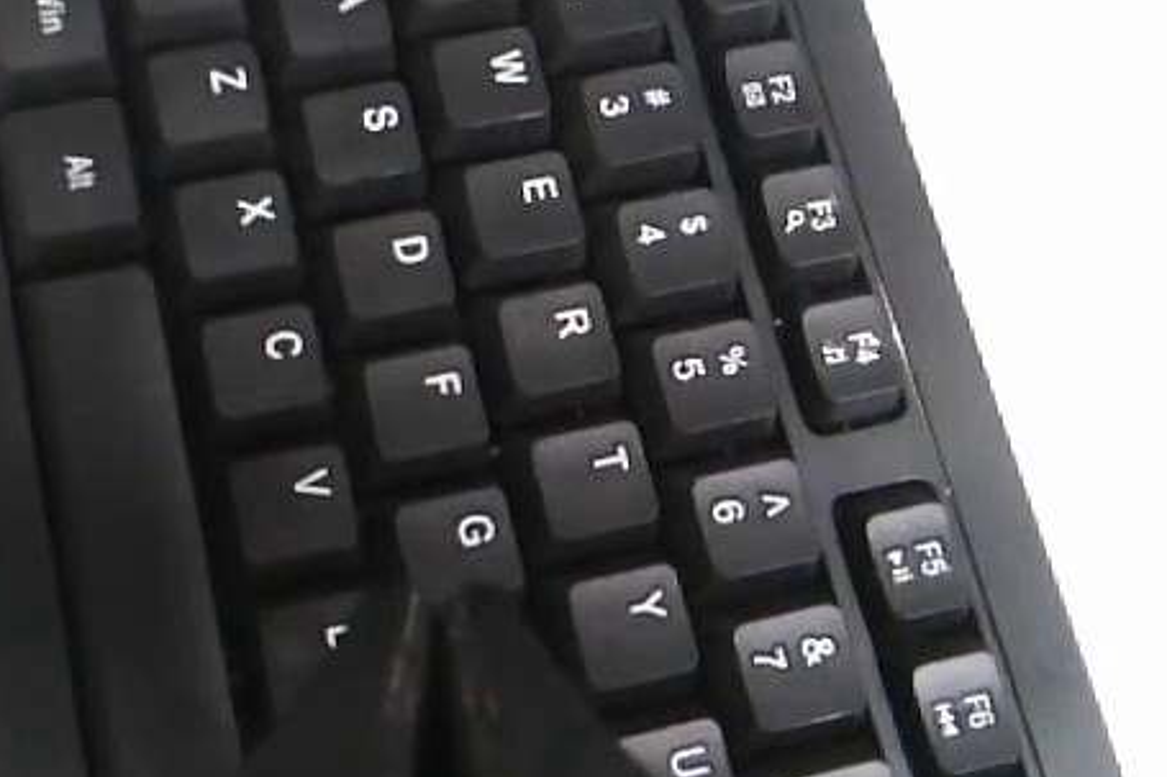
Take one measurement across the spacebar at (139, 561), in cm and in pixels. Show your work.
Actual span ≈ 1.8 cm
Opposite edges: (62, 574), (204, 551)
Span in pixels = √((204 - 62)² + (574 - 551)²) = 144 px
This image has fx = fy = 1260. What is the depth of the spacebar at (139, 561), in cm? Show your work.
Distance from the camera = focal length · actual span / span in pixels = 1260 · 1.8 / 144 = 15.8 cm
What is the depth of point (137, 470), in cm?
15.7
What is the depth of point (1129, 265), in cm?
20.3
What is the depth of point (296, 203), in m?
0.168
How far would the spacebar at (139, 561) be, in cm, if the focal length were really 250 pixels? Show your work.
Distance from the camera = focal length · actual span / span in pixels = 250 · 1.8 / 144 = 3.1 cm
